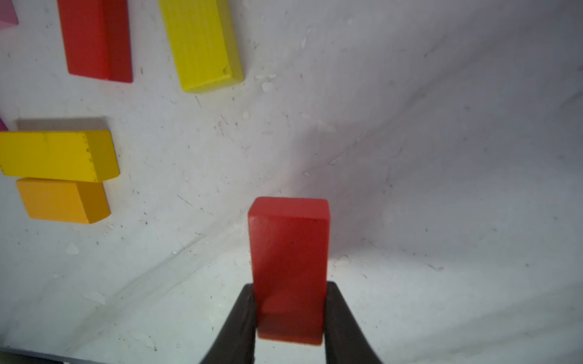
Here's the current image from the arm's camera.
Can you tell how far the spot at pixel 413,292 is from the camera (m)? 0.117 metres
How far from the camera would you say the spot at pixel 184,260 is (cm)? 15.0 centimetres
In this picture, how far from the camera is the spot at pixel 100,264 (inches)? 6.8 inches
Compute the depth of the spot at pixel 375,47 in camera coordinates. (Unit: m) 0.092 metres
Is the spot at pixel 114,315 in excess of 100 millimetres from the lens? yes
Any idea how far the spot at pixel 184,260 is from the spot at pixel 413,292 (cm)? 15.2 centimetres
